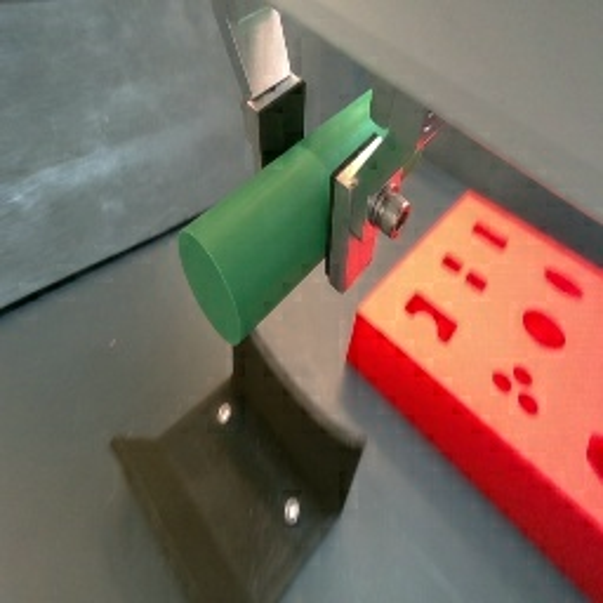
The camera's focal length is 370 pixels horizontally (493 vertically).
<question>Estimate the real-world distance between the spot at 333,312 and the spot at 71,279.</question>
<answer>roughly 10.2 in</answer>
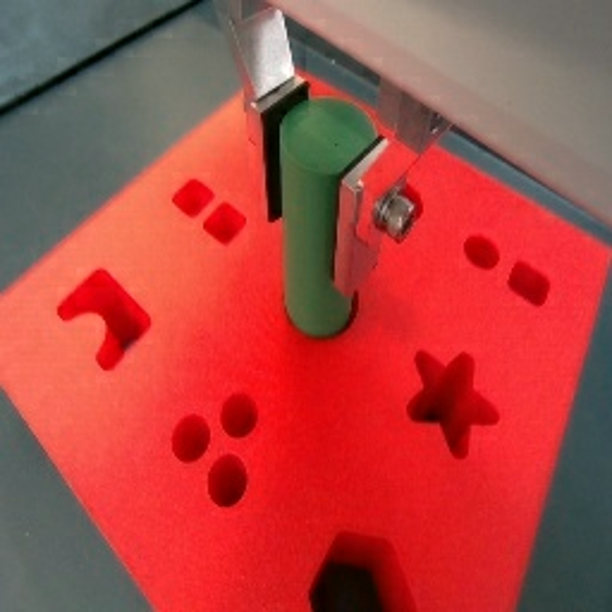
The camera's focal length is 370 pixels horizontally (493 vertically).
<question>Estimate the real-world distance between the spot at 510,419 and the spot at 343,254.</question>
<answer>roughly 3.5 in</answer>
